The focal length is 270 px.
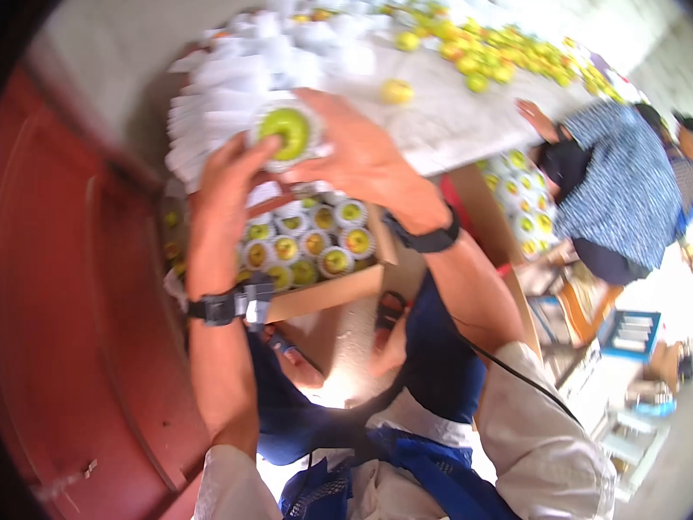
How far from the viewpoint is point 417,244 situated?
10.81 inches

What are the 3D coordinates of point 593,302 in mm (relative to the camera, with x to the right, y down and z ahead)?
(828, 140, 594)

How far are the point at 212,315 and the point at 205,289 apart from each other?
0.029 metres

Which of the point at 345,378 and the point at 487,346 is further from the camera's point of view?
the point at 345,378

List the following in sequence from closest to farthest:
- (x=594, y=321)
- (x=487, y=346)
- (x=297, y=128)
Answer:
1. (x=297, y=128)
2. (x=487, y=346)
3. (x=594, y=321)

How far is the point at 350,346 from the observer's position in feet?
2.643

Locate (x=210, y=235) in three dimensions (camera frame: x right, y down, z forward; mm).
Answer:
(-134, -25, 237)

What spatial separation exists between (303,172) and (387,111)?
348mm

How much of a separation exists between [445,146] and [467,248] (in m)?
0.335

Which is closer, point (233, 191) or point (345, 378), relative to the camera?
point (233, 191)

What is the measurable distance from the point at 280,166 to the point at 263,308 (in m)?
0.160

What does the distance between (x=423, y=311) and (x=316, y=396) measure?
51.9 centimetres

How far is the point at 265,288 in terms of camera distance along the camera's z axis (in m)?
0.284

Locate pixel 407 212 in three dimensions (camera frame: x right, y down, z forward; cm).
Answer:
(5.5, -4.4, 23.7)

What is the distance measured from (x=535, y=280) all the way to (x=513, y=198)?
0.445 meters

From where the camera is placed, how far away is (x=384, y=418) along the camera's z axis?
429mm

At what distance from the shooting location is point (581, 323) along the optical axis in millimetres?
567

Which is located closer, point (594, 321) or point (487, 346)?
point (487, 346)

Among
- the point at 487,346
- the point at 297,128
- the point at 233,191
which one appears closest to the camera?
the point at 233,191

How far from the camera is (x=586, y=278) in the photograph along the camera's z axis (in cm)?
60.9

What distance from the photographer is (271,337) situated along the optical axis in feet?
2.503

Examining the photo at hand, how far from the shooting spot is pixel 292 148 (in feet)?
0.922

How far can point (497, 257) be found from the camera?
72.7cm
